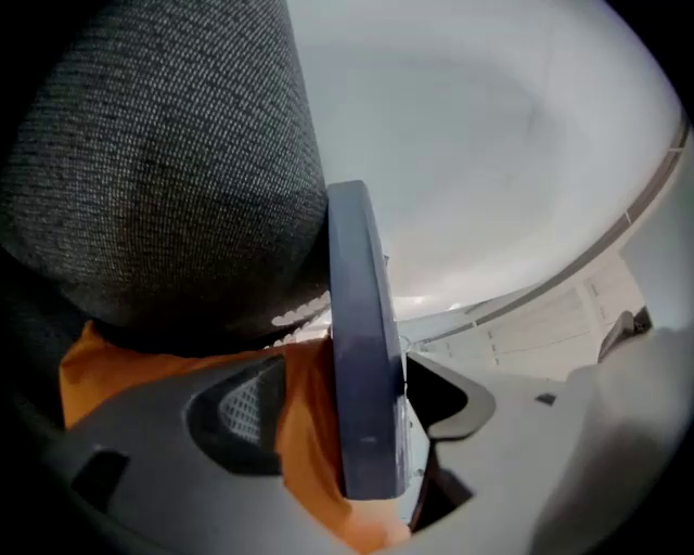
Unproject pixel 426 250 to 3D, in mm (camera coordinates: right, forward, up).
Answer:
(175, 341, 58)

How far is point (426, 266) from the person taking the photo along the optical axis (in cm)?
40.1

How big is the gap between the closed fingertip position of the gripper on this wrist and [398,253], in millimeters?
263

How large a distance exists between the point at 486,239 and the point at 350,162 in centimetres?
37.9

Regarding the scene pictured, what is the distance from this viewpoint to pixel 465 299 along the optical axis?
826 millimetres

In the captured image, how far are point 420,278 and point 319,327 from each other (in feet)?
1.659

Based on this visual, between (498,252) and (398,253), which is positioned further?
(498,252)

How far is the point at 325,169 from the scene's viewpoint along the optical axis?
163 mm

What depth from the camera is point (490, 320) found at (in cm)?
188.1

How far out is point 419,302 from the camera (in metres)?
0.685

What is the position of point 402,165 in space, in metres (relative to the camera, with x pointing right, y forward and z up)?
(0.066, 0.171, 0.136)

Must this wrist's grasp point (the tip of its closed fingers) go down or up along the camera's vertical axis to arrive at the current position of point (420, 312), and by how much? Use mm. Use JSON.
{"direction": "down", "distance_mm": 147}

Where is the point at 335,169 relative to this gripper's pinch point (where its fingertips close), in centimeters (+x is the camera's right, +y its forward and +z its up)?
(-2.2, 5.6, 17.5)

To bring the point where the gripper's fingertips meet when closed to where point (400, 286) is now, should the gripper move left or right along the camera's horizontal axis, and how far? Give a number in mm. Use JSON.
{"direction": "right", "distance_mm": 154}

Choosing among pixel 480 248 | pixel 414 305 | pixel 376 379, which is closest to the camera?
pixel 376 379

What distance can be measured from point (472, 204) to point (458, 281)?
1.289 ft

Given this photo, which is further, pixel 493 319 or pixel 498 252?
pixel 493 319

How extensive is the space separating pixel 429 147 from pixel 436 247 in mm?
226

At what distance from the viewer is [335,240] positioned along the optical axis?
120 mm

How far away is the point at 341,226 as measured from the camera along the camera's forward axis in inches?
4.83

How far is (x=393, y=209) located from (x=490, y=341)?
3036 mm

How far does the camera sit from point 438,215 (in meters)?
0.250

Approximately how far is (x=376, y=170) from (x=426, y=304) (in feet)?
2.279

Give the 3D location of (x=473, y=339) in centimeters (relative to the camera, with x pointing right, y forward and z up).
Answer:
(217.5, 233.8, -109.7)

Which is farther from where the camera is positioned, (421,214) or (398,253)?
(398,253)

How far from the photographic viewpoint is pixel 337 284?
11.1 cm

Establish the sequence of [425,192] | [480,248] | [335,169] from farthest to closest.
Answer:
[480,248] → [425,192] → [335,169]
